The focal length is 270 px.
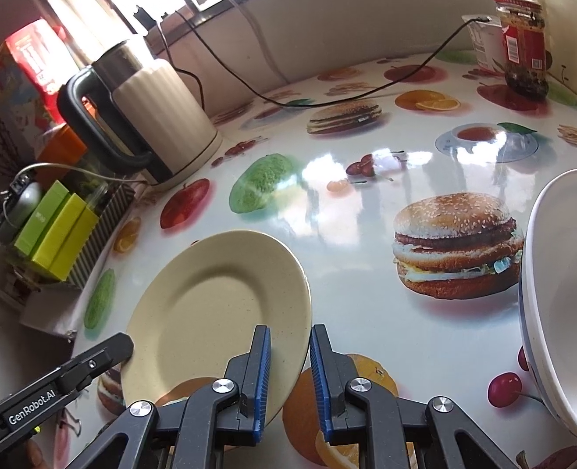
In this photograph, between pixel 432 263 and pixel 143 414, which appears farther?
pixel 432 263

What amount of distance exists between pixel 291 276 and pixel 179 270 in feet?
0.327

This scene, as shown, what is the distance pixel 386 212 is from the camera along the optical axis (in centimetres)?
18.7

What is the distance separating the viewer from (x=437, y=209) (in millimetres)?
170

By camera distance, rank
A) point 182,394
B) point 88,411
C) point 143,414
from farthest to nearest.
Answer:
point 88,411
point 182,394
point 143,414

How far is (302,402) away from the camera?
0.129 m

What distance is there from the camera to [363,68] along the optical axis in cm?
39.8

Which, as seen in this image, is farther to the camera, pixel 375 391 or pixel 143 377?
pixel 143 377

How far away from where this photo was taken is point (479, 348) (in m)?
0.106

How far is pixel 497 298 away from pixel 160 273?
0.233 m

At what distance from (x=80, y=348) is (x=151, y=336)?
0.689 feet

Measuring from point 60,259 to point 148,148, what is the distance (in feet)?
0.841

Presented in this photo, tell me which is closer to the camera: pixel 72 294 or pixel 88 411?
pixel 88 411

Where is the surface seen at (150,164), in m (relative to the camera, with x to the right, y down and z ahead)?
(-0.199, -0.106, 0.347)

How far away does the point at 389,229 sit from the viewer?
177 millimetres

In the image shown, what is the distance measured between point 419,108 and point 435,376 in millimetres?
272

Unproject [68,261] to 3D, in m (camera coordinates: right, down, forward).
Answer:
(-0.390, 0.035, 0.359)

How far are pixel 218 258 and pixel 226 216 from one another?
0.309 ft

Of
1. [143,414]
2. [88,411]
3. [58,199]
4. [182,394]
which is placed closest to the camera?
[143,414]

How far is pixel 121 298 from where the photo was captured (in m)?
0.266

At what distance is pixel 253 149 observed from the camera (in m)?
0.337

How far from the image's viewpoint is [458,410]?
2.19 inches

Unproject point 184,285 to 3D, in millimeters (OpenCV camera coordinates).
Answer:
(-77, 37, 187)
